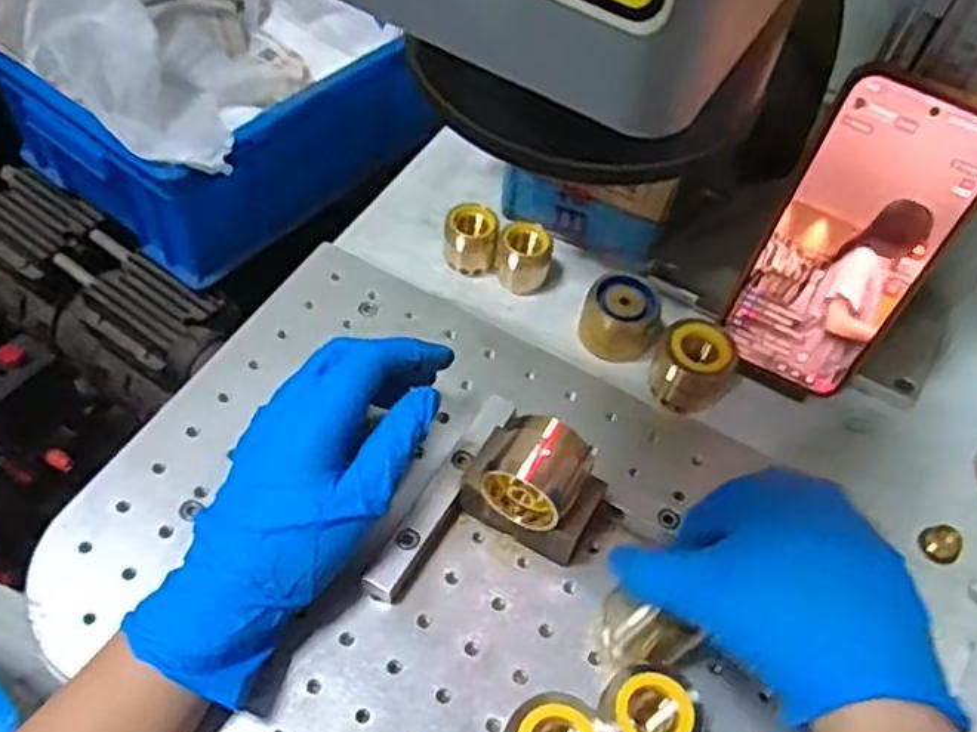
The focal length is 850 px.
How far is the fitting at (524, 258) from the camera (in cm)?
48.4
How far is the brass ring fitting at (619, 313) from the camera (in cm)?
46.9
